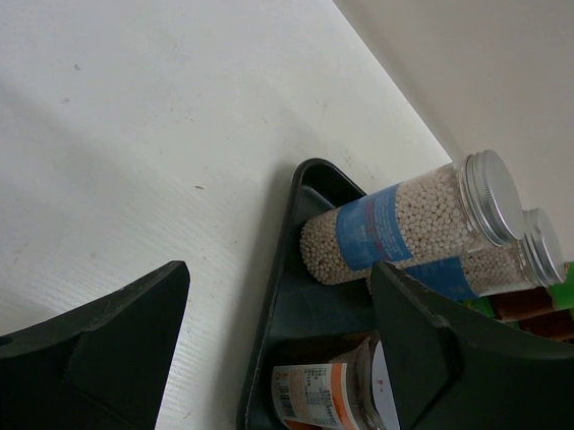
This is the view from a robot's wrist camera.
Given the surface at (x=49, y=182) and the surface at (x=398, y=373), return the one farther from the camera. Answer in a sentence.
Of the two, the surface at (x=49, y=182) and the surface at (x=398, y=373), the farther is the surface at (x=49, y=182).
At what distance from the camera does the surface at (x=370, y=245) appear? I need it in centimetres. A rough figure will do. Answer in a sentence.
Along the camera's viewing axis, the surface at (x=370, y=245) is 27 cm out.
How do the surface at (x=189, y=261) and the surface at (x=445, y=69) compare, which is closer to the camera? Answer in a sentence.
The surface at (x=189, y=261) and the surface at (x=445, y=69) differ in depth, and the closer of them is the surface at (x=189, y=261).
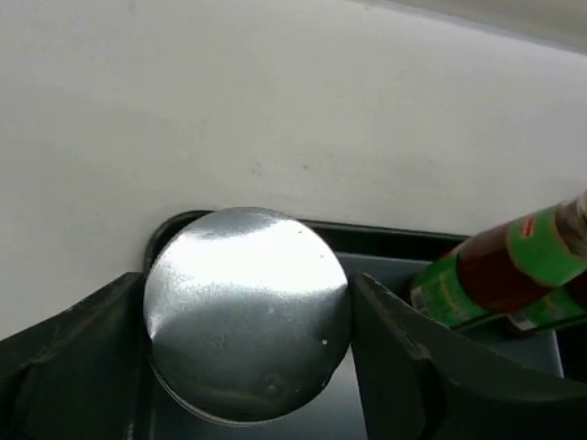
Given the surface at (x=466, y=68) and the surface at (x=3, y=305), return the one farther from the camera. Answer in a sentence.
Of the two, the surface at (x=466, y=68) and the surface at (x=3, y=305), the farther is the surface at (x=466, y=68).
At what distance from the camera does the surface at (x=344, y=396) appear? I need it in centimetres. A rough figure will do. Answer in a sentence.
Along the camera's viewing axis, the surface at (x=344, y=396) is 36 cm out.
How do the surface at (x=314, y=277) and the surface at (x=172, y=197) compare, which is closer to the camera? Answer in a sentence.
The surface at (x=314, y=277) and the surface at (x=172, y=197) differ in depth, and the closer of them is the surface at (x=314, y=277).
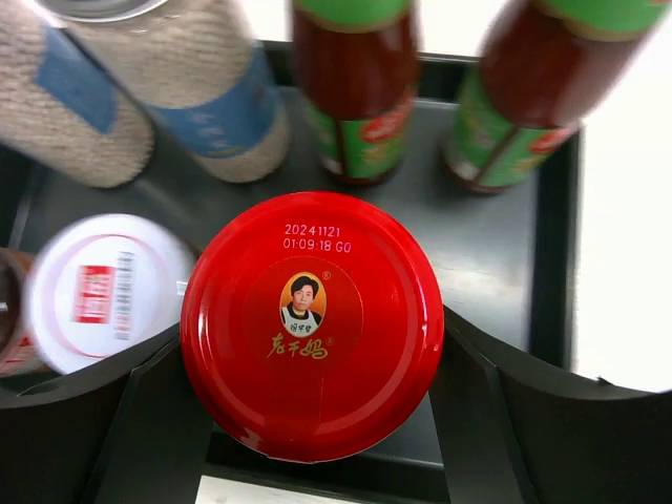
Given the surface at (x=204, y=101) and the surface at (x=192, y=397), return the one farther from the camera. Answer in a sentence.
Of the two, the surface at (x=204, y=101) and the surface at (x=192, y=397), the farther is the surface at (x=204, y=101).
At what distance from the camera does the surface at (x=140, y=425) appear? I need it in centimetres. A rough figure will do. Answer in a sentence.
Along the camera's viewing axis, the surface at (x=140, y=425) is 8 cm out.
How do the surface at (x=551, y=194) and the surface at (x=604, y=392) compare, which is closer to the camera? Answer in a sentence.
The surface at (x=551, y=194) and the surface at (x=604, y=392) differ in depth, and the closer of them is the surface at (x=604, y=392).
